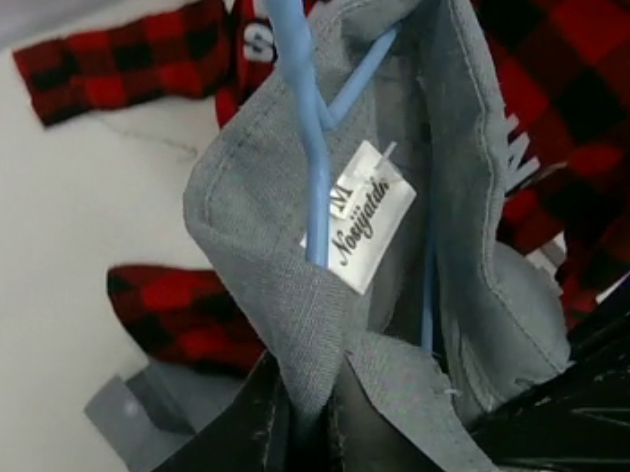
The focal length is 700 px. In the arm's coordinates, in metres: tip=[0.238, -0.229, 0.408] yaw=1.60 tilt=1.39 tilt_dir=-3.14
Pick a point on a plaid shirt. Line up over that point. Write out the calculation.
Plaid shirt: at (580, 8)
Where the gripper would land: (304, 368)
Error right in the picture ~ 0.168 m
Error up in the picture ~ 0.267 m
Picture right, in the arm's axes = (cos(yaw), sin(yaw)) = (cos(1.60), sin(1.60)) = (-0.029, 1.000)
Picture up, in the arm's axes = (-sin(yaw), cos(yaw)) = (-1.000, -0.029)
Move = error right * picture right + error up * picture up = 0.168 * (-0.029, 1.000) + 0.267 * (-1.000, -0.029) = (-0.272, 0.160) m
Target = tip + move = (0.238, -0.229) + (-0.272, 0.160) = (-0.034, -0.069) m
Length of the move = sqrt((-0.272)**2 + 0.160**2) = 0.316 m
Lined up before moving (within 0.02 m)? 0.316 >= 0.02, so no
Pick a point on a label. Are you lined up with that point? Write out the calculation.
Label: at (356, 227)
Where the gripper would land: (304, 368)
Error right in the picture ~ 0.013 m
Error up in the picture ~ 0.040 m
Picture right, in the arm's axes = (cos(yaw), sin(yaw)) = (cos(1.60), sin(1.60)) = (-0.029, 1.000)
Picture up, in the arm's axes = (-sin(yaw), cos(yaw)) = (-1.000, -0.029)
Move = error right * picture right + error up * picture up = 0.013 * (-0.029, 1.000) + 0.040 * (-1.000, -0.029) = (-0.040, 0.012) m
Target = tip + move = (0.238, -0.229) + (-0.040, 0.012) = (0.198, -0.217) m
Length of the move = sqrt((-0.040)**2 + 0.012**2) = 0.042 m
Lined up (within 0.02 m)? 0.042 >= 0.02, so no
